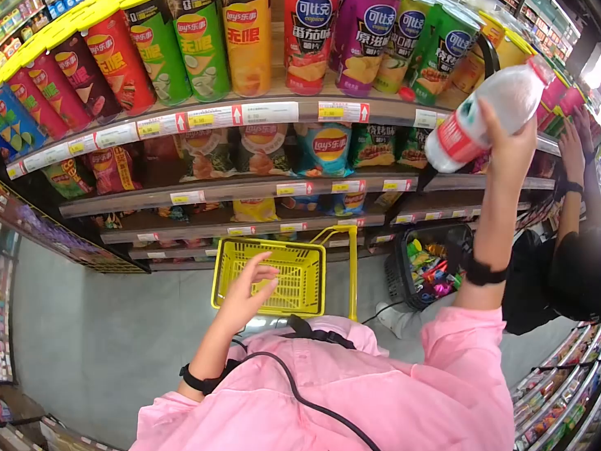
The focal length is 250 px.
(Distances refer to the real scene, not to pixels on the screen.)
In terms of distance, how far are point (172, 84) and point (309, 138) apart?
310 millimetres

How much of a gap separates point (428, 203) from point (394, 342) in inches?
29.85

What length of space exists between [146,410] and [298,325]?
35.4 centimetres

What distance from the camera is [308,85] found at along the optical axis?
370mm

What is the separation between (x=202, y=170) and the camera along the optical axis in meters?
0.56

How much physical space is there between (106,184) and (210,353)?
0.55m

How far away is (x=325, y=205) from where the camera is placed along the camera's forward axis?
895 mm

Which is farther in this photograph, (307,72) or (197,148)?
(197,148)

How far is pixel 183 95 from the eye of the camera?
36.1 cm

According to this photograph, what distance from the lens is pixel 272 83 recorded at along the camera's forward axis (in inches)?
15.00

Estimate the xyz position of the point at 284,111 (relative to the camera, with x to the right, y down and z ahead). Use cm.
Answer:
(-2.4, -19.2, 39.4)

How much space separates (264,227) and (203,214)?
0.23 m

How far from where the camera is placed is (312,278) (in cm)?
104.6

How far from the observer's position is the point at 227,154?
0.57m

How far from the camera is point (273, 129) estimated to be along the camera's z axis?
0.54 m

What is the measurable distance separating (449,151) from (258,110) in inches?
11.93

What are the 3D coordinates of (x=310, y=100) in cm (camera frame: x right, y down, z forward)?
(2.2, -22.6, 41.8)

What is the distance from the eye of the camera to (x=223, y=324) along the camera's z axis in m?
0.34

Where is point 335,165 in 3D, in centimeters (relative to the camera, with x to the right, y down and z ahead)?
(8.4, -14.2, 58.7)
